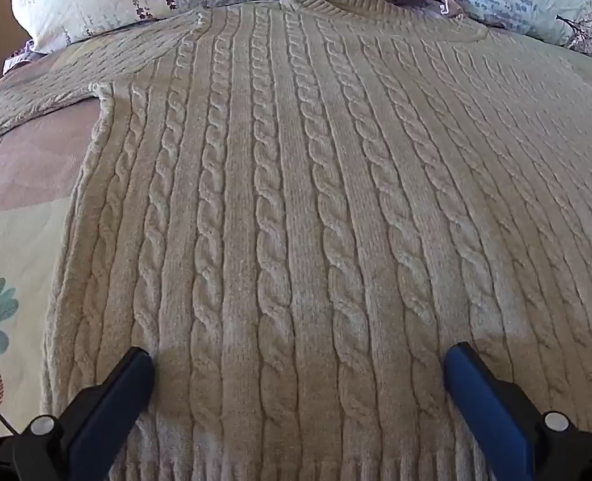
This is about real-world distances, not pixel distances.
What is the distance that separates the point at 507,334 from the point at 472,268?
31mm

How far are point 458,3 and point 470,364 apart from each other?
1.464 ft

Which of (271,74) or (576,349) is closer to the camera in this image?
(576,349)

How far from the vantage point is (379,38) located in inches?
10.44

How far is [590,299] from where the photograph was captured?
117 mm

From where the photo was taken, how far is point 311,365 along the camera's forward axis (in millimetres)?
108

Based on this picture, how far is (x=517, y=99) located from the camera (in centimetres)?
21.8

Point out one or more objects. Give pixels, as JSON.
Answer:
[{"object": "beige cable-knit sweater", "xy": [303, 202]}]

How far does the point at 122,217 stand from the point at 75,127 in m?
0.120

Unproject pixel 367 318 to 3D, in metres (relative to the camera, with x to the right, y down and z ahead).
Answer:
(0.025, 0.027, 0.118)

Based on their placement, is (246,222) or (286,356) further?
(246,222)

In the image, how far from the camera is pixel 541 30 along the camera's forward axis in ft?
1.034

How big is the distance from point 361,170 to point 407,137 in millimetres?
41

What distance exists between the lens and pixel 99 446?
66 mm

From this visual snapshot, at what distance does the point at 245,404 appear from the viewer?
0.331ft

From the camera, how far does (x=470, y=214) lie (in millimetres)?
146

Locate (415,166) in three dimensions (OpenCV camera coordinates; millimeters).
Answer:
(59, -37, 163)

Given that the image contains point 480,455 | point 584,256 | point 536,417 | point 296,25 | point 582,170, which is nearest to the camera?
point 536,417
